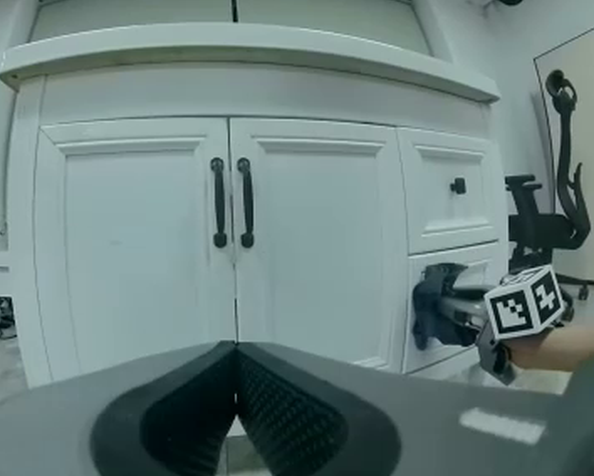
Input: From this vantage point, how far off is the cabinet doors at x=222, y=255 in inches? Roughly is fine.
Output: Its depth is about 13 inches.
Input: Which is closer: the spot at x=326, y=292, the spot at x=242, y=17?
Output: That's the spot at x=326, y=292.
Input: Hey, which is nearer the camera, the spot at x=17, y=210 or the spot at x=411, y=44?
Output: The spot at x=17, y=210, by the look of it.
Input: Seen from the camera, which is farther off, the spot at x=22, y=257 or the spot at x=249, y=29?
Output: The more distant is the spot at x=249, y=29.
